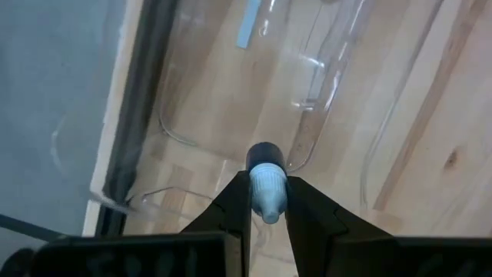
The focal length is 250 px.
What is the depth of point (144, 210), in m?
0.25
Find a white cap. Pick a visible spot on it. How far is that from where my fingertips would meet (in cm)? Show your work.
Where the fingertips would meet: pixel (271, 184), depth ≈ 11.0 cm
White cap: pixel (267, 174), depth ≈ 10.0 cm
Ahead = object depth - fingertip depth = 10.0 - 11.0 = -1.0 cm
Right of the fingertips ≈ -0.3 cm
Down from the fingertips ≈ -0.6 cm
Total distance = sqrt(ahead^2 + right^2 + down^2) = sqrt((-1.0)^2 + (-0.3)^2 + (-0.6)^2) = 1.2 cm
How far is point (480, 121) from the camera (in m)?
0.21
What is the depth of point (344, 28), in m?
0.20
